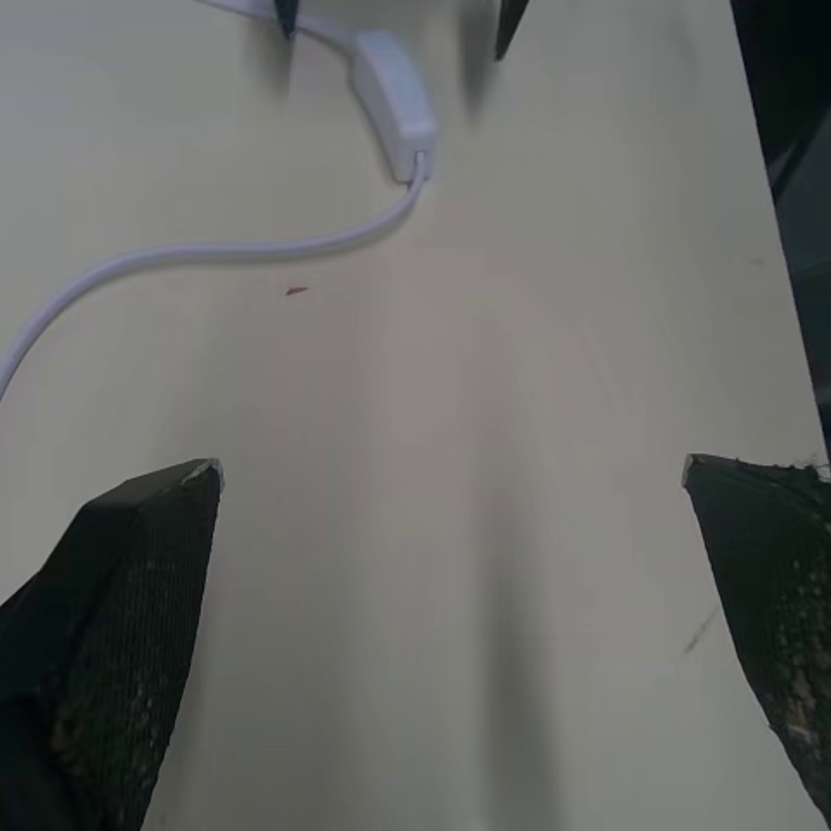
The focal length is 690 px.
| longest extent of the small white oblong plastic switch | 6 cm |
